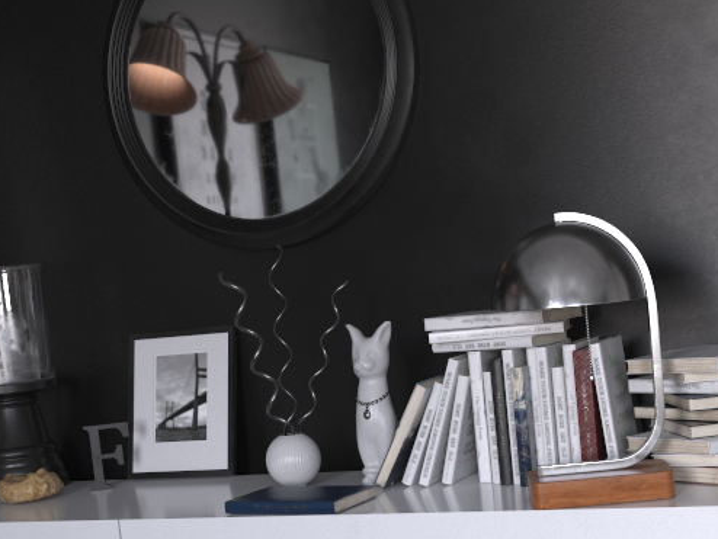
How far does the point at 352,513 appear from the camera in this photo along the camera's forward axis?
273 cm

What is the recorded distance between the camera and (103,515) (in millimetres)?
3052

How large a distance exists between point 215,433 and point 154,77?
979mm

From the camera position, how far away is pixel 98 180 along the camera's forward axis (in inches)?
147

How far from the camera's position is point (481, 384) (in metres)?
2.93

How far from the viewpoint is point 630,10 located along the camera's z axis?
3.10 m

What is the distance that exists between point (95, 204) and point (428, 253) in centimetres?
102

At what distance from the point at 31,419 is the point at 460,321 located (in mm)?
1351

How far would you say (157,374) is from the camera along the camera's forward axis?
3.62 metres

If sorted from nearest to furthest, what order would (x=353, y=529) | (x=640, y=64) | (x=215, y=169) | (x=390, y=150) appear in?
(x=353, y=529)
(x=640, y=64)
(x=390, y=150)
(x=215, y=169)

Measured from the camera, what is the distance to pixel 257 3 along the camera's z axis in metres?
3.46

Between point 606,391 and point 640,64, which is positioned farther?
point 640,64

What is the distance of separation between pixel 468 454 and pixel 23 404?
1325 mm

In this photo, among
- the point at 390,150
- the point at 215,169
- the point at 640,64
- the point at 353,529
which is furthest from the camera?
the point at 215,169

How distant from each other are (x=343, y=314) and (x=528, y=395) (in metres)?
0.72

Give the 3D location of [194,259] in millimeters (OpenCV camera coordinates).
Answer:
(-454, -25, 3606)

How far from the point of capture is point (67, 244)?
3773 millimetres

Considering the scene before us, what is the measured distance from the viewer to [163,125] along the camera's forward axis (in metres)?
3.59

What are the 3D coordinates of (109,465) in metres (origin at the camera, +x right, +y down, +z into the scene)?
(-0.72, 0.57, 3.75)

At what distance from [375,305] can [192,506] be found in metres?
0.73

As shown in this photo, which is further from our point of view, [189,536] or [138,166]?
[138,166]

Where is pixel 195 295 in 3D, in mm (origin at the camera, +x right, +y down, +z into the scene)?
(-452, 75, 3610)

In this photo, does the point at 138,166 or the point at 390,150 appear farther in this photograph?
the point at 138,166
